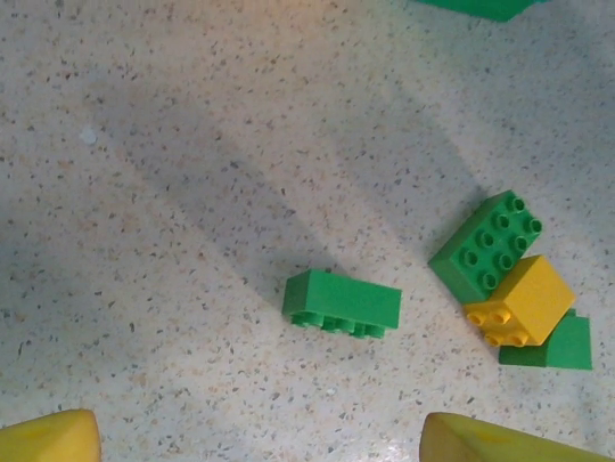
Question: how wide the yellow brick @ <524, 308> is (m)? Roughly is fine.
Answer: 0.04 metres

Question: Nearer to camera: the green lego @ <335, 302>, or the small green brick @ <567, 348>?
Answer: the green lego

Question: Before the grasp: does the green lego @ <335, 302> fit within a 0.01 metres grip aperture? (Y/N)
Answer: N

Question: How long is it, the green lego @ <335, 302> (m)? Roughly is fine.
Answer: 0.05 metres

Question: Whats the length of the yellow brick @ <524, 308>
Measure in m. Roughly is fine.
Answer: 0.05 metres

